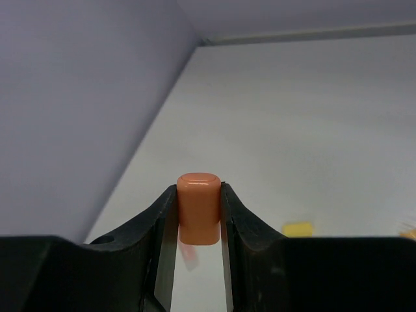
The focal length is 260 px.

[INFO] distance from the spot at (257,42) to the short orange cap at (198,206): 626 millimetres
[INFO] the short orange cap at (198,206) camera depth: 135 millimetres
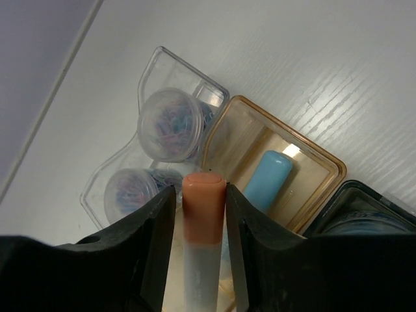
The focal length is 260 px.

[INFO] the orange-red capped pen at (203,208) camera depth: 137 millimetres
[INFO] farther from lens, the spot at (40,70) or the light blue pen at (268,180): the spot at (40,70)
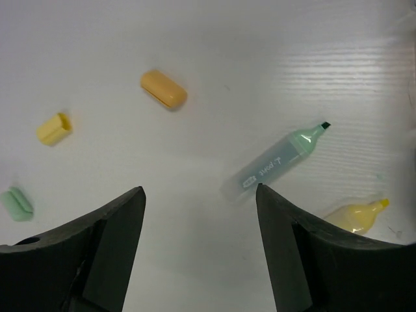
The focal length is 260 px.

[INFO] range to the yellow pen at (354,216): 192 millimetres
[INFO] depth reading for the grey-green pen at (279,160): 210 millimetres
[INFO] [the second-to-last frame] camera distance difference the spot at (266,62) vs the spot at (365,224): 100 millimetres
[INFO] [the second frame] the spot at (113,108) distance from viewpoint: 322 millimetres
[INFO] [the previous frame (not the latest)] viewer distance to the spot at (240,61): 235 millimetres
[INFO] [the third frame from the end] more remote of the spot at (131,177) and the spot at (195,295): the spot at (131,177)
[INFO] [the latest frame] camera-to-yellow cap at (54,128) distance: 279 millimetres
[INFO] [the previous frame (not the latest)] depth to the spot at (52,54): 376 millimetres
